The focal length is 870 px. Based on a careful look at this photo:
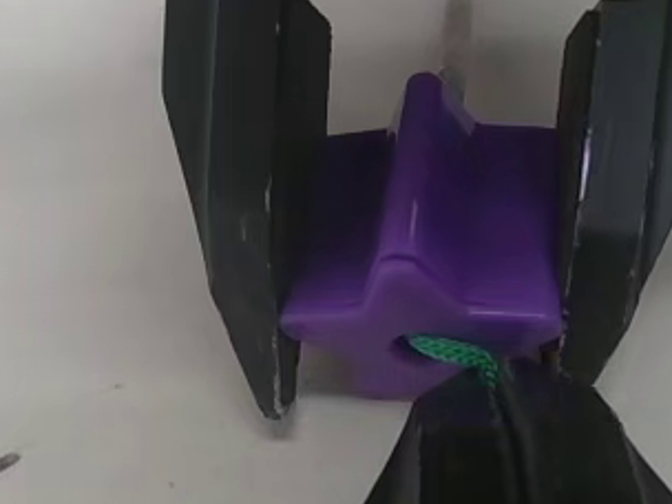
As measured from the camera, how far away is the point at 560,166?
0.101 m

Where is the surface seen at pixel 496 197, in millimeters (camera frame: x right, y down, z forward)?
(19, -6, 102)

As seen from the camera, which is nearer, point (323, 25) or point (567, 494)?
point (567, 494)

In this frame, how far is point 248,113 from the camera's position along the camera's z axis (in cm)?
9.6

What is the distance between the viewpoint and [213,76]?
0.096 meters

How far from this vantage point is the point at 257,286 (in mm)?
97

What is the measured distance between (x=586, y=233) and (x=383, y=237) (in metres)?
0.022

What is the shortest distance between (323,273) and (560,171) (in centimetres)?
3.0

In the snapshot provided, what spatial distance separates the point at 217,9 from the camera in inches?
3.80

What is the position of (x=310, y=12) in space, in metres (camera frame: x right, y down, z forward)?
(-0.003, -0.029, 0.107)

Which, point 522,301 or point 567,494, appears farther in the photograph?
point 522,301

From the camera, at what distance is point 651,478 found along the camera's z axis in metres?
0.072

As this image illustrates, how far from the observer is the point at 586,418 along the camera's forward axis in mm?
80

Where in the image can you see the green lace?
(456, 354)

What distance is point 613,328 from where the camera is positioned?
93 mm

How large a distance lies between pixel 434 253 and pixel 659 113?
0.028 metres
